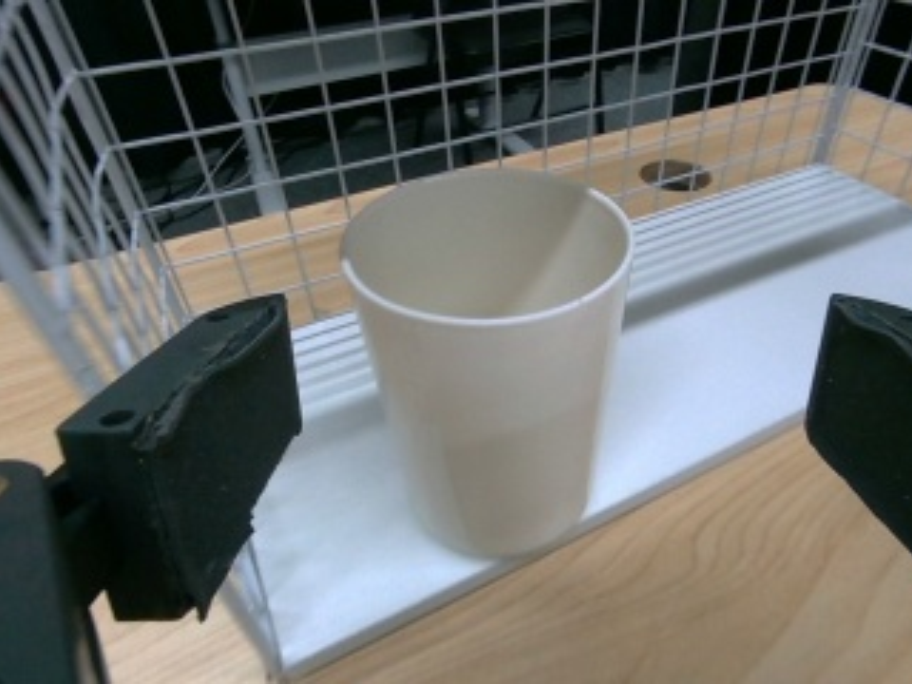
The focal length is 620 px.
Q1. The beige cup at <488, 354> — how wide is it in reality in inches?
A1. 2.6in

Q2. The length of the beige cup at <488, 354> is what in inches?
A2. 4.6in

